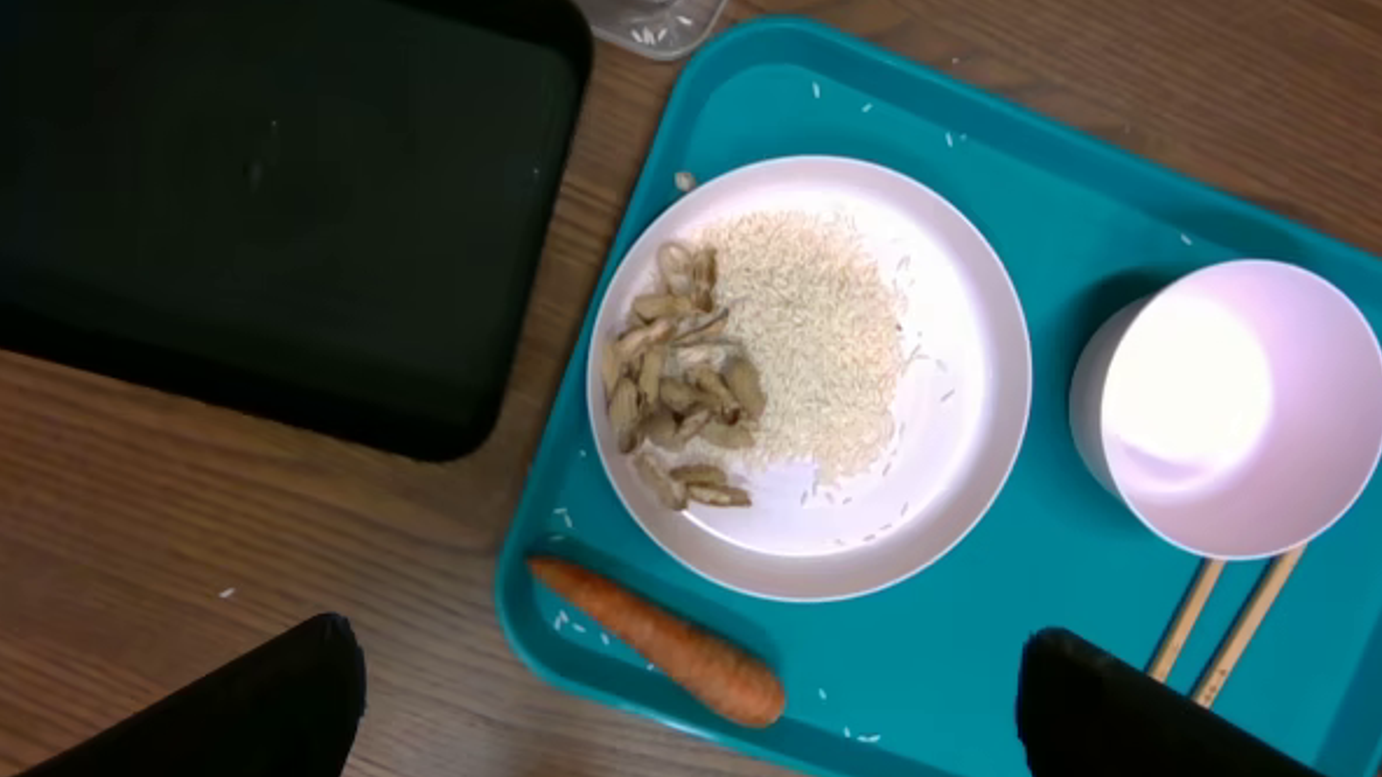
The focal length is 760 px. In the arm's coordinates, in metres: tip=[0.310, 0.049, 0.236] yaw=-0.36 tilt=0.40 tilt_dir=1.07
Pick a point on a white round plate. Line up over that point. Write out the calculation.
White round plate: at (822, 547)
Spot straight below the gripper: (658, 438)
Gap right in the image ≈ 0.074 m
Gap up in the image ≈ -0.051 m
Image right, in the arm's axes = (cos(yaw), sin(yaw)) = (cos(-0.36), sin(-0.36)) = (0.936, -0.352)
Image up, in the arm's axes = (-sin(yaw), cos(yaw)) = (0.352, 0.936)
Move = gap right × image right + gap up × image up = 0.074 × (0.936, -0.352) + (-0.051) × (0.352, 0.936) = (0.051, -0.074) m
Target = tip + move = (0.310, 0.049) + (0.051, -0.074) = (0.361, -0.025) m
Distance to move = √(0.051² + (-0.074)²) = 0.090 m
Lined up before the move (within 0.02 m)? 0.090 ≥ 0.02, so no
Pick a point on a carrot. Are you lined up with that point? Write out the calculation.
Carrot: at (724, 677)
Spot straight below the gripper: (658, 438)
Gap right in the image ≈ 0.029 m
Gap up in the image ≈ -0.101 m
Image right, in the arm's axes = (cos(yaw), sin(yaw)) = (cos(-0.36), sin(-0.36)) = (0.936, -0.352)
Image up, in the arm's axes = (-sin(yaw), cos(yaw)) = (0.352, 0.936)
Move = gap right × image right + gap up × image up = 0.029 × (0.936, -0.352) + (-0.101) × (0.352, 0.936) = (-0.008, -0.105) m
Target = tip + move = (0.310, 0.049) + (-0.008, -0.105) = (0.302, -0.056) m
Distance to move = √((-0.008)² + (-0.105)²) = 0.105 m
Lined up (within 0.02 m)? 0.105 ≥ 0.02, so no
